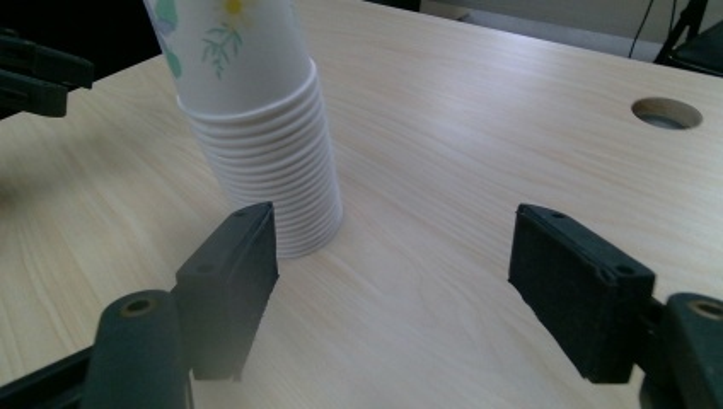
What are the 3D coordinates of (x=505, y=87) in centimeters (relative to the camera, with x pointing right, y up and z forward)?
(14.2, 11.4, 36.2)

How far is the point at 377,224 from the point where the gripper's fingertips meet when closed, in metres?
0.145

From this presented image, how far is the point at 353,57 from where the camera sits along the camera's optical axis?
1.447 feet

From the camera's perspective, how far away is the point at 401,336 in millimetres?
200

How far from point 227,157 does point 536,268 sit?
15.2 centimetres

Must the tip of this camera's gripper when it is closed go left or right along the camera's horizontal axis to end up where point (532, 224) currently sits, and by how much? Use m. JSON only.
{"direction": "right", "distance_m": 0.032}

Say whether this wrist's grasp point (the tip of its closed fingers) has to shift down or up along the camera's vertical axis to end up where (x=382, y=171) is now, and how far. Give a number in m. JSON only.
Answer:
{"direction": "up", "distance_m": 0.033}

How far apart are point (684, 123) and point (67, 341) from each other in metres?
0.478

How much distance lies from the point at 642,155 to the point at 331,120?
0.255 metres

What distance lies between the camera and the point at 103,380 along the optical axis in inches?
1.91

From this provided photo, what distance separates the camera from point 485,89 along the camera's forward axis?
1.188 ft

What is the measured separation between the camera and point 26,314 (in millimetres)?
235

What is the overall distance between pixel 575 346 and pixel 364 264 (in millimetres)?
165

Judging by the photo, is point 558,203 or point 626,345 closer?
point 626,345

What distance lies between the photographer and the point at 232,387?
0.190 meters

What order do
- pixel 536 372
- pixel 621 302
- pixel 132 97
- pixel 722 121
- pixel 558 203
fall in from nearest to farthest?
1. pixel 621 302
2. pixel 536 372
3. pixel 558 203
4. pixel 722 121
5. pixel 132 97

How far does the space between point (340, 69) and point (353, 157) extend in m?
0.164

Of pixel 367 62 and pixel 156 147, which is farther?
pixel 367 62

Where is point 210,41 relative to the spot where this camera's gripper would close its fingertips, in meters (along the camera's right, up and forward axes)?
(-0.069, 0.072, 0.036)

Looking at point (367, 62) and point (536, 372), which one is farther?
point (367, 62)

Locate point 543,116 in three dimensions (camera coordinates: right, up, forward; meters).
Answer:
(0.159, 0.076, 0.323)

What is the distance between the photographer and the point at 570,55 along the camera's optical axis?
39.3 cm

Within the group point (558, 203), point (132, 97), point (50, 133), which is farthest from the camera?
point (132, 97)

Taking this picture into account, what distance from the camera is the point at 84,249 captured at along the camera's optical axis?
0.882 ft

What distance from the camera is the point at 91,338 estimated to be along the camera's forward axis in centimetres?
21.8

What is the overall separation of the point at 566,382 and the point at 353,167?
0.199 meters

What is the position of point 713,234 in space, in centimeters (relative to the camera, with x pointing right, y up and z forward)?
(21.5, -1.9, 22.5)
